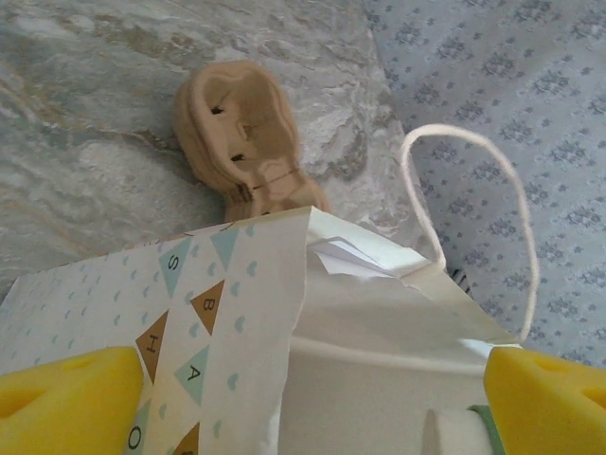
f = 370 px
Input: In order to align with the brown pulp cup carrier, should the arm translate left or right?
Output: Left
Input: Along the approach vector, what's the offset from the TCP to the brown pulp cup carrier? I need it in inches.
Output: Approx. 11.7 inches
